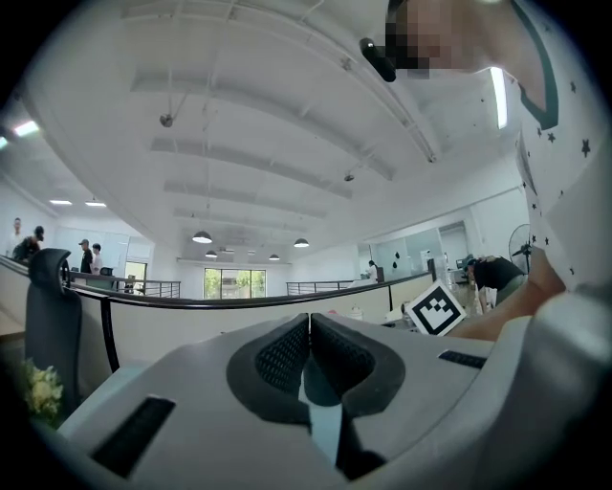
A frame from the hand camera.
> Which is nearer to us in this shot, the spot at 244,243 or the spot at 217,166?
The spot at 217,166.
> what is the distance from camera to the spot at 388,222 minus the distance to the spot at 409,283
2.17 metres.
> Find the depth of the spot at 211,310.
0.49 metres.
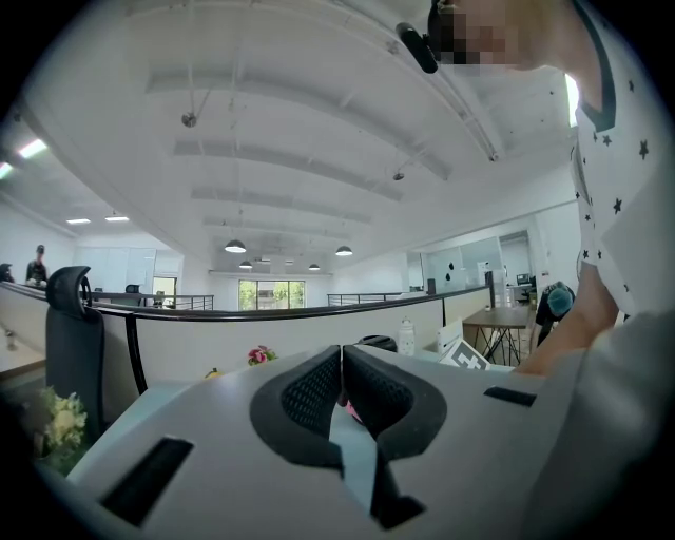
> Which is nearer to us in this shot, the spot at 261,135 or the spot at 459,187?
The spot at 261,135.
> what is the distance from camera to the spot at 268,259 minus the distance to the spot at 355,177
2.51 metres.
> Find the depth of the spot at 228,316.
0.51 metres.
